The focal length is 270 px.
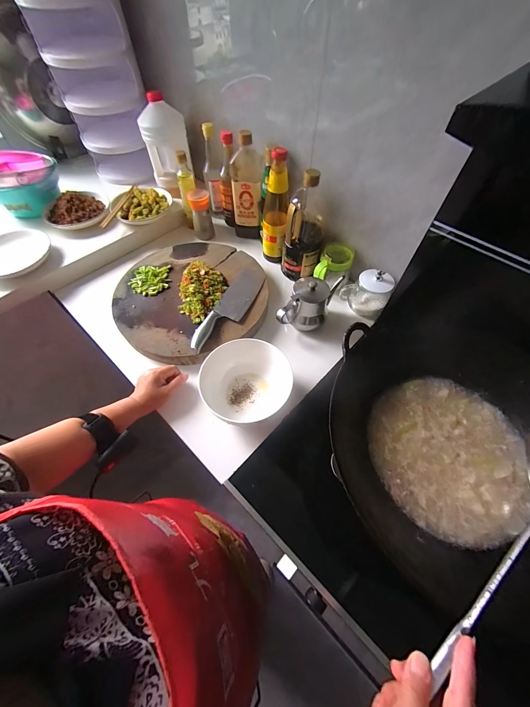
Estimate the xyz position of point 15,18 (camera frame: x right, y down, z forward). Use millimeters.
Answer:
(-645, -866, 704)

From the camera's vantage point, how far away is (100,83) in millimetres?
836

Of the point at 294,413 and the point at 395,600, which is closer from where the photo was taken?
the point at 395,600

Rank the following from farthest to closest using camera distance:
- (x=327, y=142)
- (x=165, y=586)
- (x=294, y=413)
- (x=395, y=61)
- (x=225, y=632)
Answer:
(x=294, y=413) > (x=327, y=142) > (x=395, y=61) > (x=225, y=632) > (x=165, y=586)

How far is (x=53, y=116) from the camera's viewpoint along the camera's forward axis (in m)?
0.932

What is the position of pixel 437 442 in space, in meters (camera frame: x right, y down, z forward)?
(0.279, 0.145, 0.441)

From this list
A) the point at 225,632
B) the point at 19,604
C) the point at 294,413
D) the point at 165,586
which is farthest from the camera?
the point at 294,413

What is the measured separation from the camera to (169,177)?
86.4cm

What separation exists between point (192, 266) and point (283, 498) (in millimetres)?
659

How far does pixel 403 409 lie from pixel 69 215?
3.170ft

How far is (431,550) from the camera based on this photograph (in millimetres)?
350

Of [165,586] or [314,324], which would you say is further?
[314,324]

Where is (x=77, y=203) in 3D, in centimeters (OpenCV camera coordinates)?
(-53.7, -42.9, 77.7)

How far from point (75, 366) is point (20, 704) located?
2.929ft

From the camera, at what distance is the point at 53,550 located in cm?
20.7

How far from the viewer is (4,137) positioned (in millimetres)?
911

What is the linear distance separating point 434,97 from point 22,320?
102.4 centimetres

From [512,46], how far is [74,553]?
74.5 cm

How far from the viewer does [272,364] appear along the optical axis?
57.6 cm

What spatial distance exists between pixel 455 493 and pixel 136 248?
949 millimetres

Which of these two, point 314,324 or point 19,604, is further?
point 314,324

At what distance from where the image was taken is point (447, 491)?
40.3 centimetres

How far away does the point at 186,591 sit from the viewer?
0.878ft
